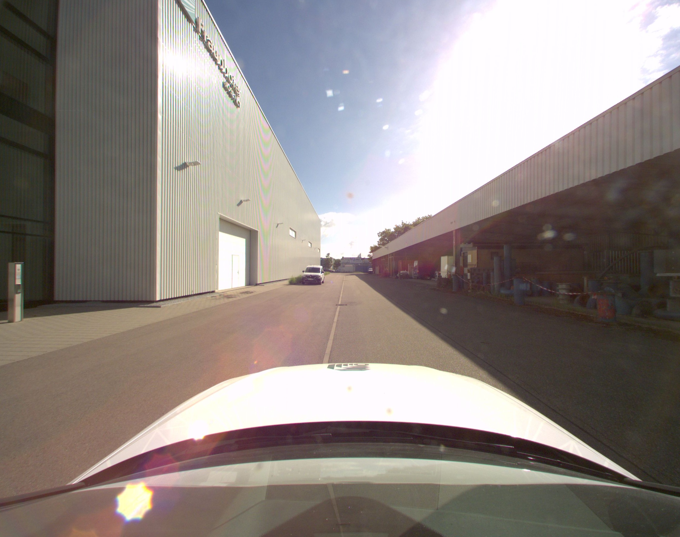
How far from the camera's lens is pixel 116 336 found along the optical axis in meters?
5.36

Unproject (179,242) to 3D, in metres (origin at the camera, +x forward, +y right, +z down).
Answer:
(10.90, -7.07, -1.05)

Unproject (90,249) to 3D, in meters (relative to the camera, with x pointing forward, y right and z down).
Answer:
(9.61, -9.60, -0.66)

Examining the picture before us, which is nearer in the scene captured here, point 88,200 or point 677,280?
point 677,280

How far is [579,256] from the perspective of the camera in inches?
692

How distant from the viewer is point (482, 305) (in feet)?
31.6

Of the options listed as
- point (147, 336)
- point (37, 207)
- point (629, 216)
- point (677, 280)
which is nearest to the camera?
point (147, 336)

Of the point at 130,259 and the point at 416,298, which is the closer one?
the point at 130,259

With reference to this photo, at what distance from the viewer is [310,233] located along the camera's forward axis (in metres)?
50.3

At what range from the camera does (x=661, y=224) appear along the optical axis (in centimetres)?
1682

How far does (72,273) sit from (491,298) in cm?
1713

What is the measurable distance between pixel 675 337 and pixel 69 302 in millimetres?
17735

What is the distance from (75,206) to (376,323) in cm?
1202

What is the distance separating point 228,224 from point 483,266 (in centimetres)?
1762

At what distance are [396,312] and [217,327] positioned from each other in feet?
17.7

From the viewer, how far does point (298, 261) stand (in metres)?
37.7

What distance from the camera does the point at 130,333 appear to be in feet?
18.3

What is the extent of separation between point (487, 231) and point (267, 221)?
20699mm

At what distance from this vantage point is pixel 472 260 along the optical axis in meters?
18.5

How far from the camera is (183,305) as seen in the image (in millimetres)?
9599

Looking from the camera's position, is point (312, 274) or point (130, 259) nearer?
point (130, 259)

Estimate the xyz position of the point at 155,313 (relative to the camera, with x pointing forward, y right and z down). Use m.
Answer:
(8.08, -6.03, 1.45)

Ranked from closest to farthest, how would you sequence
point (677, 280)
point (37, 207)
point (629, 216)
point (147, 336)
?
point (147, 336) < point (677, 280) < point (37, 207) < point (629, 216)
